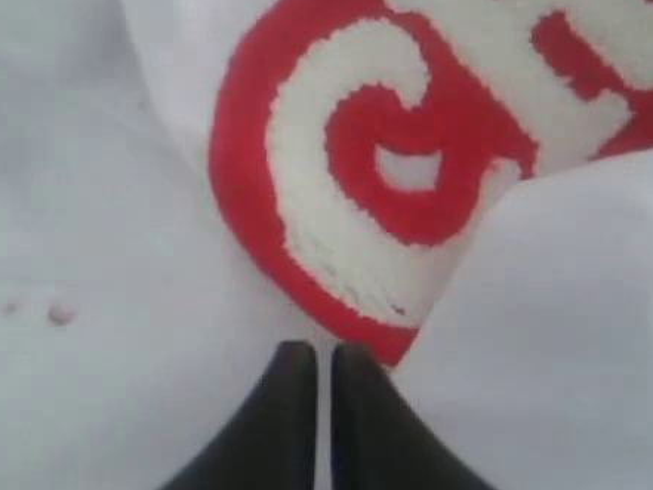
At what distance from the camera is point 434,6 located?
150 mm

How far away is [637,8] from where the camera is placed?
14.5 cm

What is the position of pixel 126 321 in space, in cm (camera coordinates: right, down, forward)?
(-4.3, 1.7, 15.9)

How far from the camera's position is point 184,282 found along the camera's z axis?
16.2 cm

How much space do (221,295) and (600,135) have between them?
0.293 ft

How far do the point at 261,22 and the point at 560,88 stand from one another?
6.4 cm

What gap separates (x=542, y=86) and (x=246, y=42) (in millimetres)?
62

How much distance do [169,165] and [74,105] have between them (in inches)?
0.90

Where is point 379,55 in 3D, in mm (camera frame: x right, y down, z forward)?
(11, -39, 151)

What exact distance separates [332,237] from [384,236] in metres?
0.011

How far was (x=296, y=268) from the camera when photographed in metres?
0.150

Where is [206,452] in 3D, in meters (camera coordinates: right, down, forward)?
(-0.013, 0.023, 0.081)

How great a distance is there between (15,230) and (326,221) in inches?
2.52

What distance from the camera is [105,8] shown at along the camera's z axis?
0.149m

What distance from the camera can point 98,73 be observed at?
155 millimetres

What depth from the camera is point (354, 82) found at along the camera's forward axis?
0.150 m

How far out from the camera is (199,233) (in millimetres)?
162

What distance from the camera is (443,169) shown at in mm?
156
